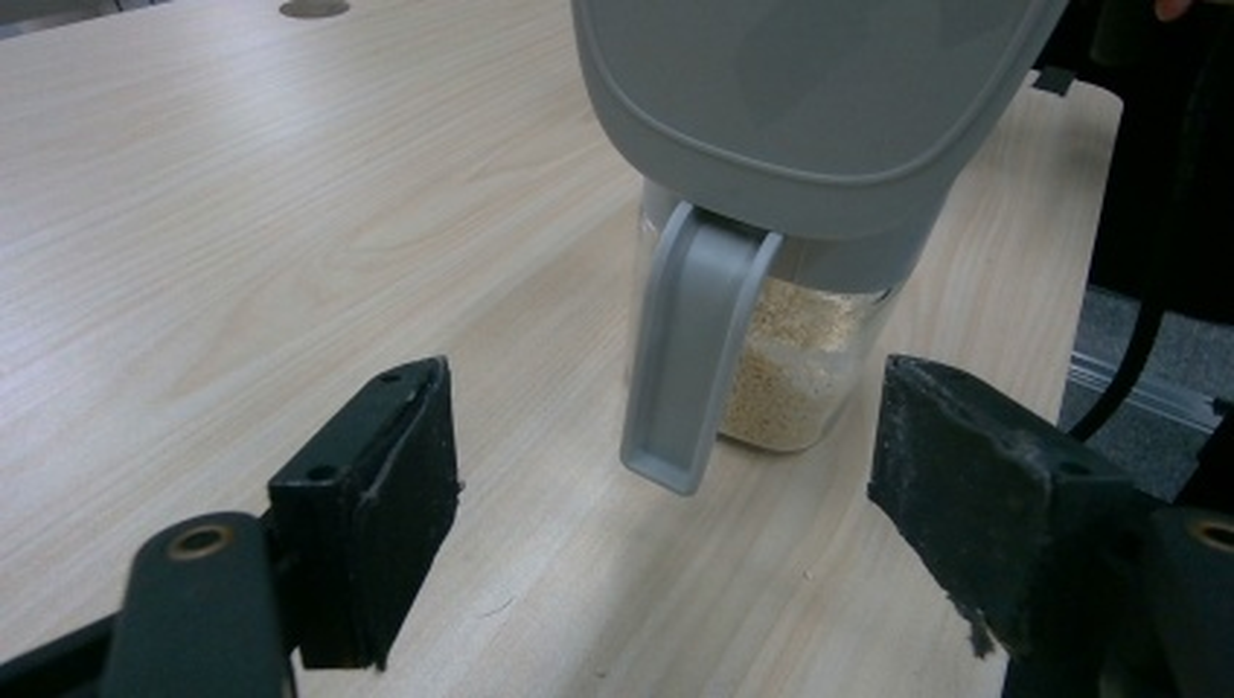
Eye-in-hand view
Treated as a south-up map, would the grey lid at (804, 109) lie to the south of the grey handle at (714, 254)? yes
If you crop this photo from the top edge downward, is the grey handle at (714, 254) the last of the two to be cut away, compared with the grey lid at (804, 109)? yes
